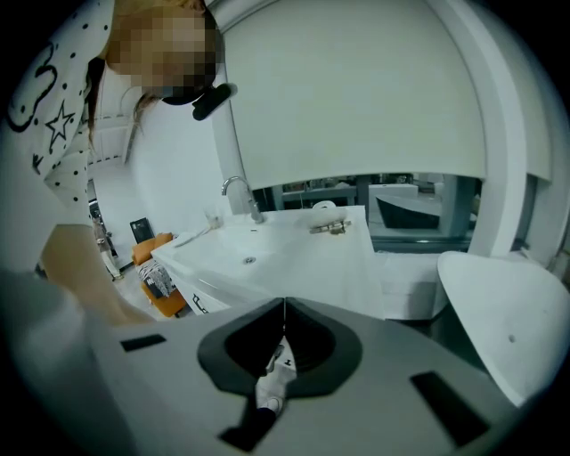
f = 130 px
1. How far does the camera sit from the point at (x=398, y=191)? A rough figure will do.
2.33 m
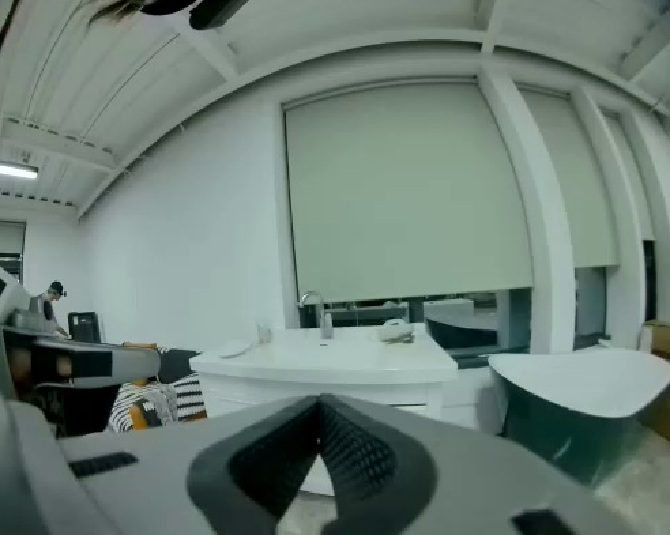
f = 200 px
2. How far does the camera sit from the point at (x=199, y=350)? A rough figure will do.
1.27 m
